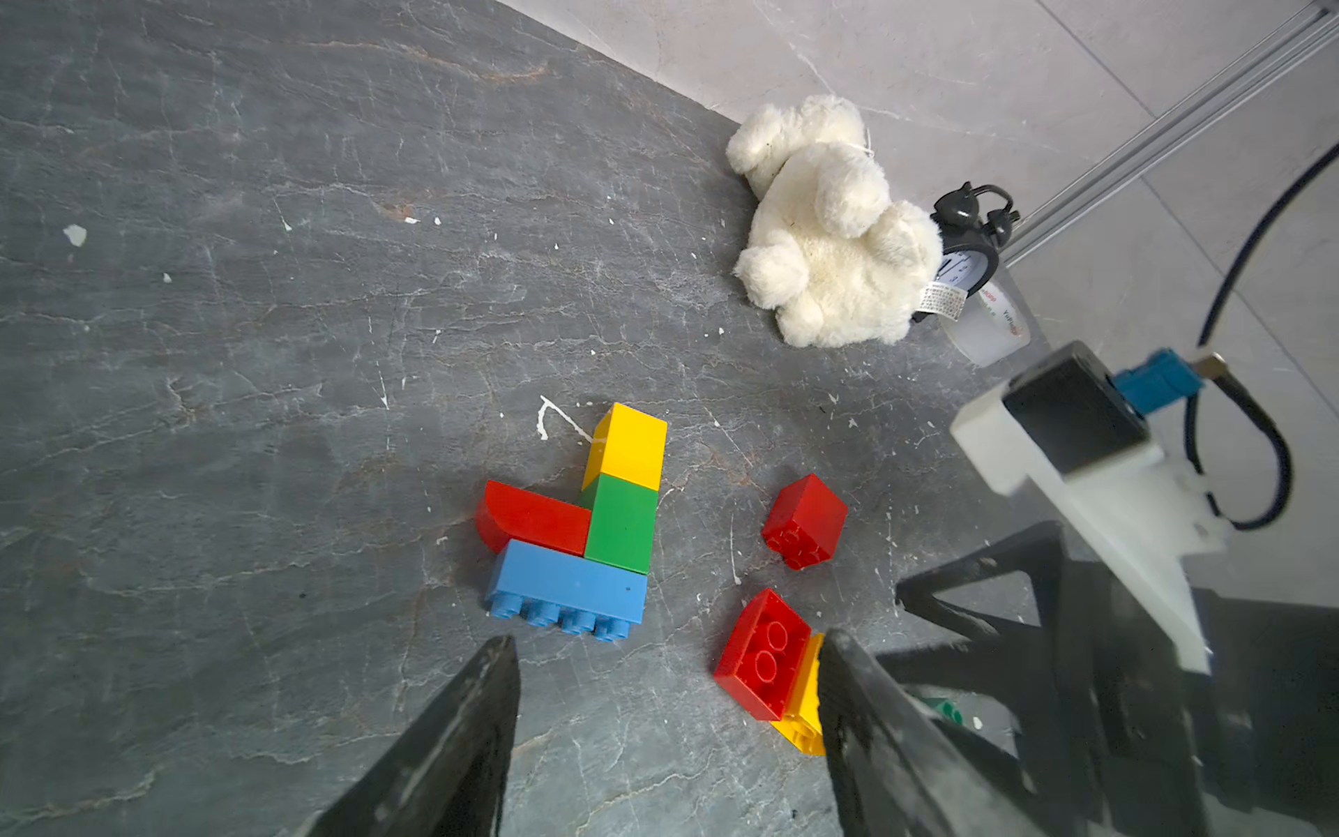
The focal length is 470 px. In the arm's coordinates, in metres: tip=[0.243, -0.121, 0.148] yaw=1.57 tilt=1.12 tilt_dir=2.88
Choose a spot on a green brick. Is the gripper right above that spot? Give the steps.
Green brick: pixel (621, 503)
Spot straight below the gripper: (515, 700)
Error right in the picture: about 0.029 m
Error up in the picture: about 0.075 m
Picture right, in the arm's axes = (cos(yaw), sin(yaw)) = (cos(1.57), sin(1.57)) = (0.001, 1.000)
Picture up, in the arm's axes = (-sin(yaw), cos(yaw)) = (-1.000, 0.001)
Move = error right * picture right + error up * picture up = 0.029 * (0.001, 1.000) + 0.075 * (-1.000, 0.001) = (-0.075, 0.029) m
Goal = tip + move = (0.243, -0.121) + (-0.075, 0.029) = (0.168, -0.092) m
Distance to move = sqrt((-0.075)^2 + 0.029^2) = 0.080 m
Lined up (within 0.02 m)? 0.080 >= 0.02, so no
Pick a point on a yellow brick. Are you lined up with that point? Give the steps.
Yellow brick: pixel (630, 434)
Spot straight below the gripper: (515, 700)
Error right in the picture: about 0.032 m
Error up in the picture: about 0.110 m
Picture right, in the arm's axes = (cos(yaw), sin(yaw)) = (cos(1.57), sin(1.57)) = (0.001, 1.000)
Picture up, in the arm's axes = (-sin(yaw), cos(yaw)) = (-1.000, 0.001)
Move = error right * picture right + error up * picture up = 0.032 * (0.001, 1.000) + 0.110 * (-1.000, 0.001) = (-0.110, 0.032) m
Goal = tip + move = (0.243, -0.121) + (-0.110, 0.032) = (0.133, -0.089) m
Distance to move = sqrt((-0.110)^2 + 0.032^2) = 0.115 m
Lined up (within 0.02 m)? 0.115 >= 0.02, so no
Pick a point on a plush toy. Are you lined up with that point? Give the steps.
Plush toy: pixel (839, 263)
Spot straight below the gripper: (515, 700)
Error right in the picture: about 0.186 m
Error up in the picture: about 0.273 m
Picture right, in the arm's axes = (cos(yaw), sin(yaw)) = (cos(1.57), sin(1.57)) = (0.001, 1.000)
Picture up, in the arm's axes = (-sin(yaw), cos(yaw)) = (-1.000, 0.001)
Move = error right * picture right + error up * picture up = 0.186 * (0.001, 1.000) + 0.273 * (-1.000, 0.001) = (-0.273, 0.186) m
Goal = tip + move = (0.243, -0.121) + (-0.273, 0.186) = (-0.030, 0.065) m
Distance to move = sqrt((-0.273)^2 + 0.186^2) = 0.330 m
Lined up (within 0.02 m)? 0.330 >= 0.02, so no
